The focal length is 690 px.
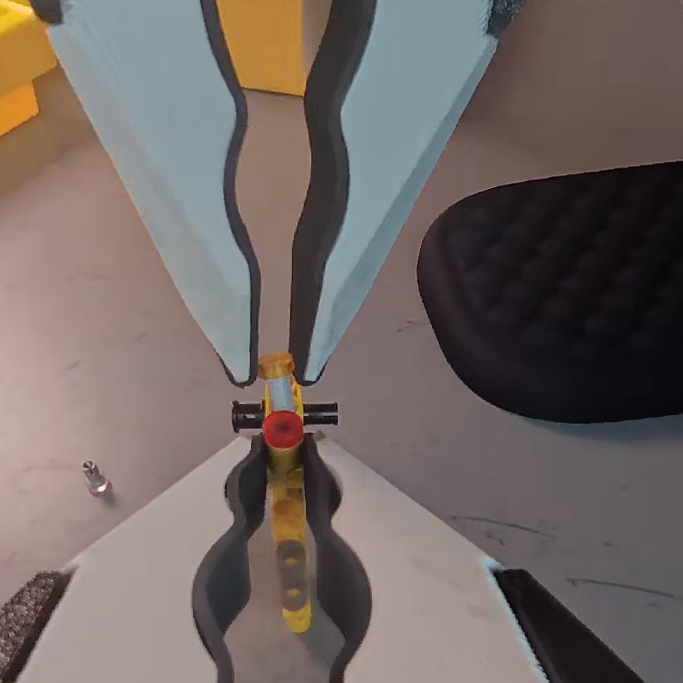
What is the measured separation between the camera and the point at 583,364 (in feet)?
0.81

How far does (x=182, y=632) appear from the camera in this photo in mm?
78

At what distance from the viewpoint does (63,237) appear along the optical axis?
33.6 centimetres

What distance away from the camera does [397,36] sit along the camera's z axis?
0.11m

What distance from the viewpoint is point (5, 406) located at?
0.26m

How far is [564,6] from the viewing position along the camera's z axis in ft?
1.66

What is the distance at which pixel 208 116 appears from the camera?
110 mm

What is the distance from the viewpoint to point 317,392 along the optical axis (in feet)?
0.86
